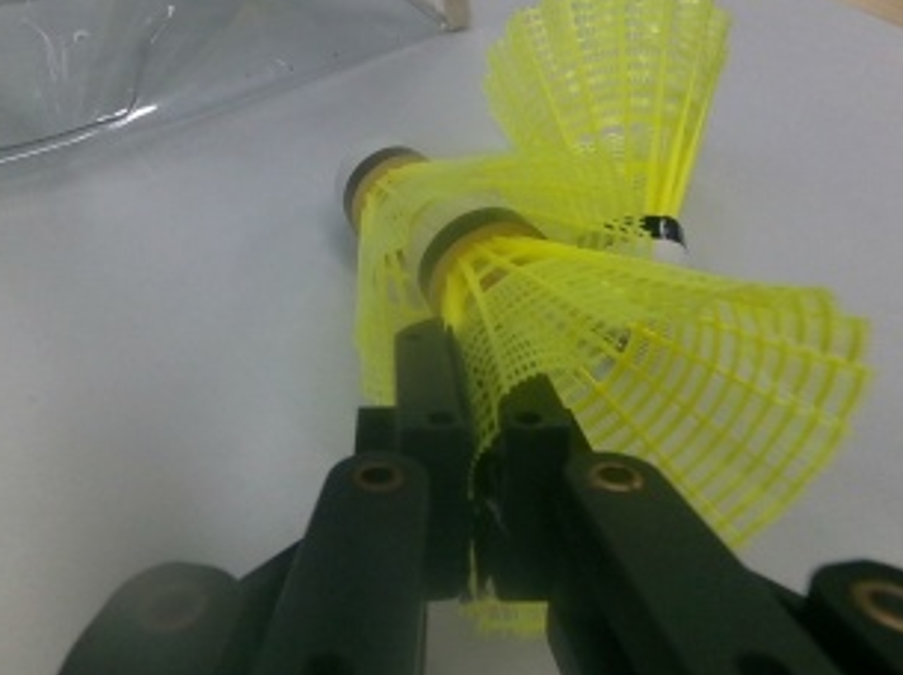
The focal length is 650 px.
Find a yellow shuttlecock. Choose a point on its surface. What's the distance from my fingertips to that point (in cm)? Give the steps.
Where the fingertips would meet: at (449, 371), depth ≈ 11.2 cm
Yellow shuttlecock: at (605, 60), depth ≈ 14.7 cm
Ahead = object depth - fingertip depth = 14.7 - 11.2 = 3.5 cm
Right of the fingertips ≈ 3.9 cm
Down from the fingertips ≈ -6.9 cm
Distance = sqrt(ahead^2 + right^2 + down^2) = sqrt(3.5^2 + 3.9^2 + (-6.9)^2) = 8.7 cm
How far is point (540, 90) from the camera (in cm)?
16.2
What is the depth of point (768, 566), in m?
0.12
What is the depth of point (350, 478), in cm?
6.9
